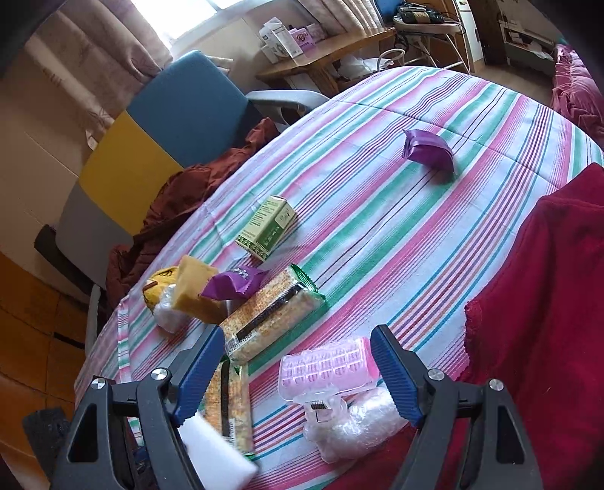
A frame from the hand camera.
[request] Is the green box's width under 1 inch? Write 1 for yes and 0 for no.
[reply] 0
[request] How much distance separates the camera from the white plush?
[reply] not in the image
[request] Where in the image do you see a purple packet, and how far from the camera (in inches)?
[reply] (429,151), 7.4 inches
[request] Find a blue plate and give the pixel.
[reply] no blue plate in view
